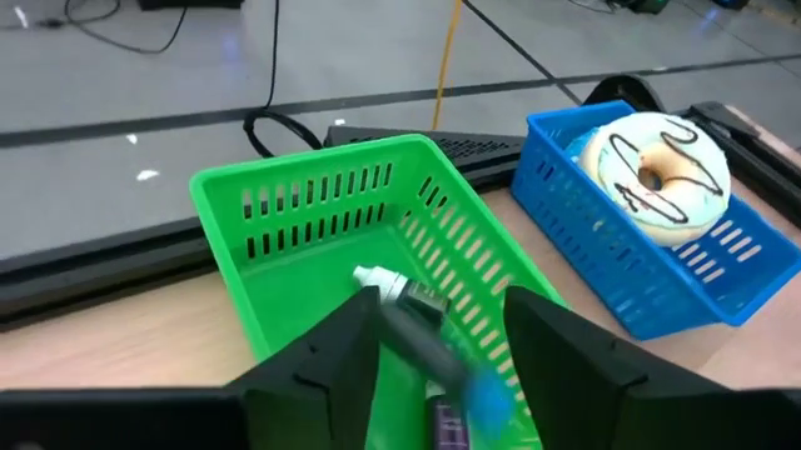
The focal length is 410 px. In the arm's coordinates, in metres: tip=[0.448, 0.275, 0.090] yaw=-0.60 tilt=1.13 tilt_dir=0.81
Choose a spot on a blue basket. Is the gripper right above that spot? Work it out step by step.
Blue basket: pixel (651, 270)
Spot straight below the gripper: (365, 408)
Offset right in the image ≈ 0.133 m
Offset up in the image ≈ 0.064 m
Image right, in the arm's axes = (cos(yaw), sin(yaw)) = (cos(-0.60), sin(-0.60)) = (0.825, -0.565)
Image up, in the arm's axes = (-sin(yaw), cos(yaw)) = (0.565, 0.825)
Move = offset right × image right + offset up × image up = 0.133 × (0.825, -0.565) + 0.064 × (0.565, 0.825) = (0.146, -0.022) m
Goal = tip + move = (0.448, 0.275) + (0.146, -0.022) = (0.594, 0.253) m
Length of the move = √(0.146² + (-0.022)²) = 0.148 m
Lined up (within 0.02 m)? 0.148 ≥ 0.02, so no
